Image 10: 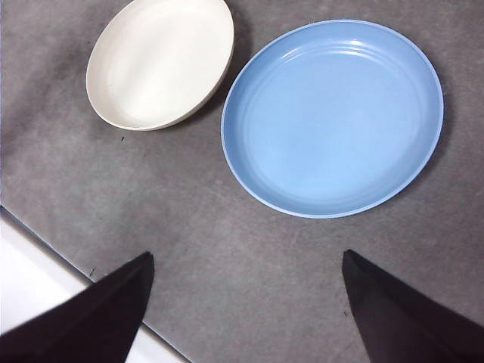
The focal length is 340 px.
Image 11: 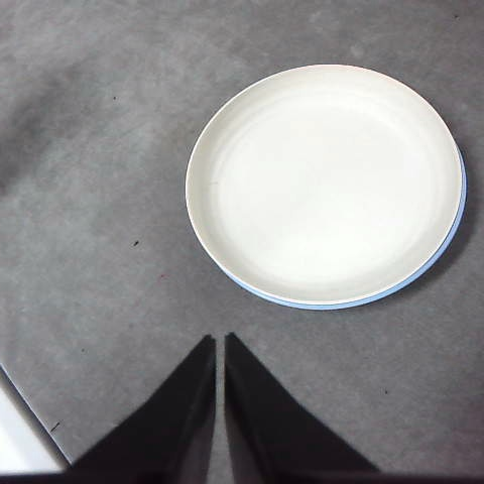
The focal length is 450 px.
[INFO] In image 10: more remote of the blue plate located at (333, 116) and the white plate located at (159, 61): The white plate
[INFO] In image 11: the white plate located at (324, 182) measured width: 206 mm
